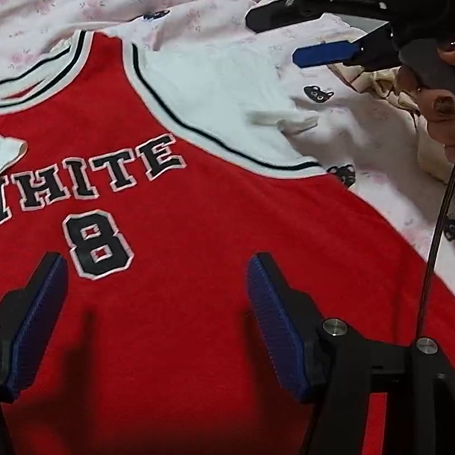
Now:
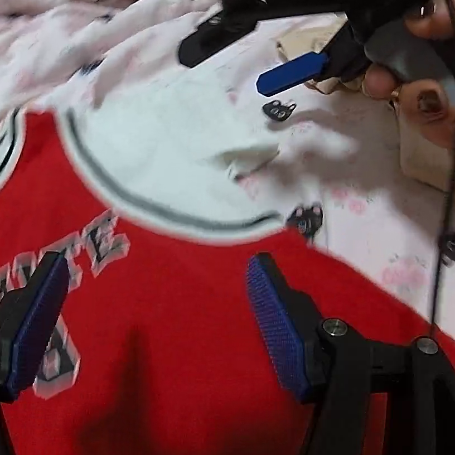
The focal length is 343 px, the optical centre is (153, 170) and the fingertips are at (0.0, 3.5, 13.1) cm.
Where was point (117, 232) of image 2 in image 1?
[174, 153]
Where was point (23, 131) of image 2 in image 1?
[87, 50]
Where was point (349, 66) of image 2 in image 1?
[379, 59]
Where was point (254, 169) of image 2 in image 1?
[297, 131]
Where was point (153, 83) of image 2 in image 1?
[207, 46]
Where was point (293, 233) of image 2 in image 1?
[333, 179]
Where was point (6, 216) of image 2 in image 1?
[59, 121]
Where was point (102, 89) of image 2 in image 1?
[163, 37]
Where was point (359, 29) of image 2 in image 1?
[398, 37]
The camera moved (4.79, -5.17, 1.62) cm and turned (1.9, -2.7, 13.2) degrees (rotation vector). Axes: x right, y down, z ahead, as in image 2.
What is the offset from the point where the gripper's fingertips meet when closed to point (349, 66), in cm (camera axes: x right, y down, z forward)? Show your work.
Match in image 1: (379, 59)
Lens distortion: too large to triangulate
Estimated depth ≈ 20.4 cm
Right of the camera ≈ 13.8 cm
Down from the camera ≈ -7.3 cm
From the fingertips = (right, down, depth) - fingertips = (13.8, -7.3, 20.4) - (0.0, 3.5, 13.1) = (13.8, -10.8, 7.3) cm
Would the fingertips close on that exact spot? no
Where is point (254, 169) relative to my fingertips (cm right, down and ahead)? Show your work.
Match in image 1: (297, 131)
Lens distortion: too large to triangulate
Estimated depth ≈ 24.6 cm
Right of the camera ≈ 7.5 cm
Down from the camera ≈ -0.1 cm
From the fingertips = (right, down, depth) - fingertips = (7.5, -0.1, 24.6) - (0.0, 3.5, 13.1) = (7.5, -3.6, 11.5) cm
Would the fingertips close on that exact spot? no
